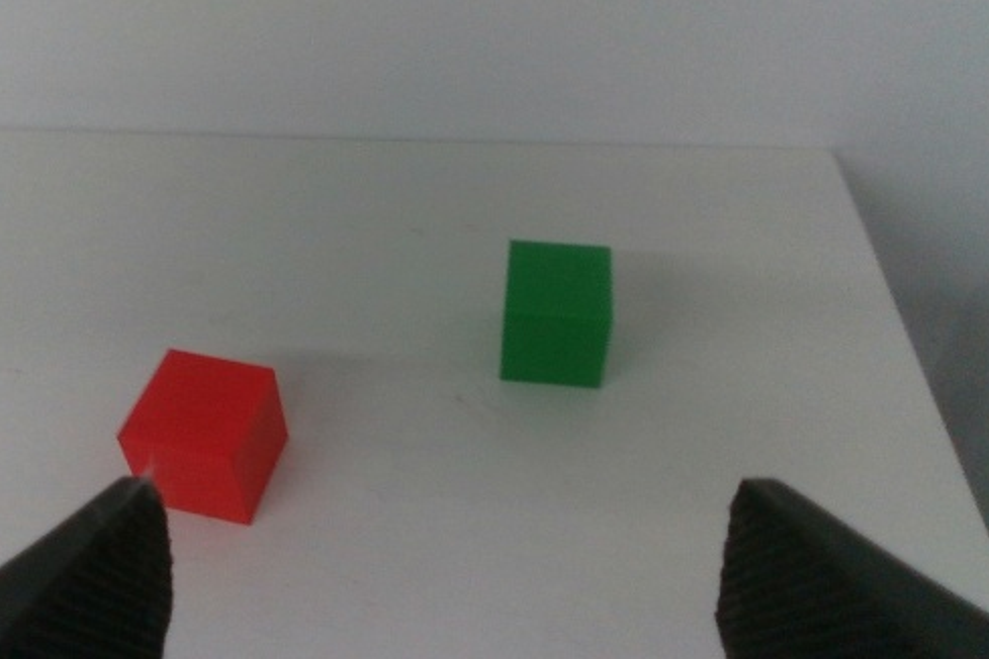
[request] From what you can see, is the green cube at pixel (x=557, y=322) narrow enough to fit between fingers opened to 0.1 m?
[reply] Yep
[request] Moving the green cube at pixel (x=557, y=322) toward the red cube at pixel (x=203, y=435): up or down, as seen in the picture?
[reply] Down
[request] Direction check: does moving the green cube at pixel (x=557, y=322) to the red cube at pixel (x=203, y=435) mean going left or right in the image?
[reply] Left
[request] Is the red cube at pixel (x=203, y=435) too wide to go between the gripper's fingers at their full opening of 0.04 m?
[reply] Yep
